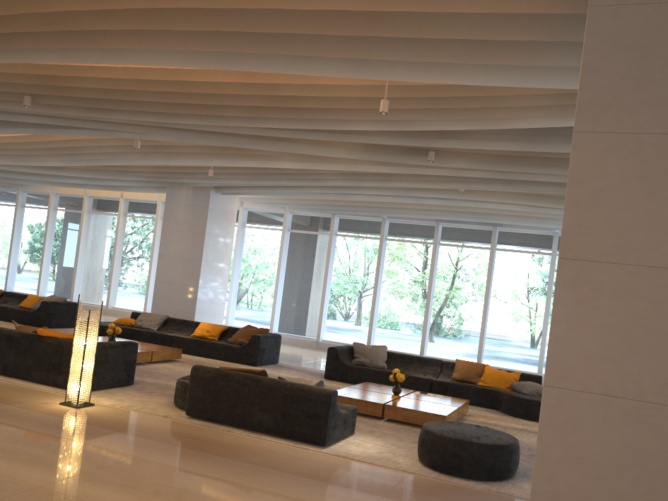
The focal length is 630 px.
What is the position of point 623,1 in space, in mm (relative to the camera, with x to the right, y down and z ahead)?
(1396, -1203, 3048)

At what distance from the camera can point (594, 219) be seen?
2.99 meters

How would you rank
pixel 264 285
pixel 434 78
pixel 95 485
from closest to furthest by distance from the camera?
pixel 95 485 < pixel 434 78 < pixel 264 285

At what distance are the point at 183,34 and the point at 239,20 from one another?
70 cm

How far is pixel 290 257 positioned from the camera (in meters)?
16.9

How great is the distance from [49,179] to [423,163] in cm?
1195

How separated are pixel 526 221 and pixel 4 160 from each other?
470 inches

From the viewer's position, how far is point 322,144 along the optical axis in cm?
898

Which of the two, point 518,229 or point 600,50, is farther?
point 518,229

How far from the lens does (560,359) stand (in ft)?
9.77

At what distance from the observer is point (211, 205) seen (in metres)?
14.9

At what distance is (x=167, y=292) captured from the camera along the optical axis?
1500 centimetres

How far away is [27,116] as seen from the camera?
961cm

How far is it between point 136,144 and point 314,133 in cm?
379

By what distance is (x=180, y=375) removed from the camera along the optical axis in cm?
942

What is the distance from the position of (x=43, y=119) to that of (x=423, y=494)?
7845 mm

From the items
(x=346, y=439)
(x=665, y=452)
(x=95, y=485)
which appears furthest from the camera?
(x=346, y=439)

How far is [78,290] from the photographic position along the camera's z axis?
19431mm

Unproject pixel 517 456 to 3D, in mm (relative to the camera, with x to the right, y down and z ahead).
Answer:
(1717, 1936, 5750)

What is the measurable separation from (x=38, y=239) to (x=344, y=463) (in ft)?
57.7

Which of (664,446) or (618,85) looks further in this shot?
(618,85)

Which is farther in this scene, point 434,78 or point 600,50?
point 434,78

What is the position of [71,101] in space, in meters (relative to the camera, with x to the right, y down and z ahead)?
(-3.50, -1.98, 8.56)
